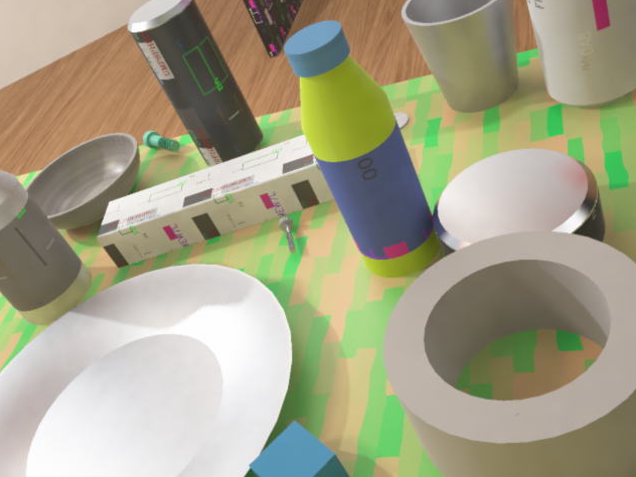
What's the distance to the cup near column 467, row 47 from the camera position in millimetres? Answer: 486 mm
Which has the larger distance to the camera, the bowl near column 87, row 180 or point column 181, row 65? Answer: the bowl near column 87, row 180
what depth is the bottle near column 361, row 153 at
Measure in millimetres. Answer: 378 mm
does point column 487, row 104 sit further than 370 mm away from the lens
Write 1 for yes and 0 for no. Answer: 1
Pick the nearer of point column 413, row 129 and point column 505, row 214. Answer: point column 505, row 214
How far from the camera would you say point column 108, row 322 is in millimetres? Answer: 487 mm
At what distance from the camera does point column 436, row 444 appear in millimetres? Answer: 303 mm
